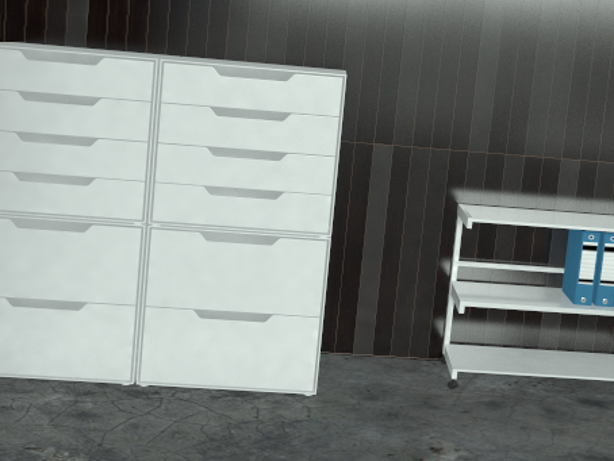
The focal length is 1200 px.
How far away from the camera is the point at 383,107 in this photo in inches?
189

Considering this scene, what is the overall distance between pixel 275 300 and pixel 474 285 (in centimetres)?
92

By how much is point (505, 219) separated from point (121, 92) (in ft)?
4.83

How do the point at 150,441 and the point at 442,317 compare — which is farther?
the point at 442,317

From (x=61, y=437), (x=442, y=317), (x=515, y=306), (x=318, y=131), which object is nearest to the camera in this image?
(x=61, y=437)

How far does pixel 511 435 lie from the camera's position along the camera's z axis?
4.08m

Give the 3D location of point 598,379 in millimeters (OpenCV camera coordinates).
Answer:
(1123, 577, 4563)

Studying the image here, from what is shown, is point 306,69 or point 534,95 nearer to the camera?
point 306,69

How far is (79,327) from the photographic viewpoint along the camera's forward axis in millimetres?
4377

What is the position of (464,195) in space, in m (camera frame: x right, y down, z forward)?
(0.64, -0.14, 4.84)

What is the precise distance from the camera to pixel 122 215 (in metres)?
4.29

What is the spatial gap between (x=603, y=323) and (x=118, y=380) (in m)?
1.97

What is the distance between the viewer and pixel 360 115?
15.7 ft

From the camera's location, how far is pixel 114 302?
435cm

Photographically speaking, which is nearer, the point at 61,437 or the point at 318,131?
the point at 61,437

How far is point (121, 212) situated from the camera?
169 inches

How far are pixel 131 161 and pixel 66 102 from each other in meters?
0.69

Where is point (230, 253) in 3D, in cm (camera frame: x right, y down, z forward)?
(-27, 8, 431)

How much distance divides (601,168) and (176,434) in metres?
2.04

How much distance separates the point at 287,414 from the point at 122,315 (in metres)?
0.69

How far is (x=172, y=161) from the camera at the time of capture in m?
4.25

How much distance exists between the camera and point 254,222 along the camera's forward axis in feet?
14.0

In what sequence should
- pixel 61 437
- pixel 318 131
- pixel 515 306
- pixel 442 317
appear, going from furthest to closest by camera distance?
pixel 442 317, pixel 515 306, pixel 318 131, pixel 61 437
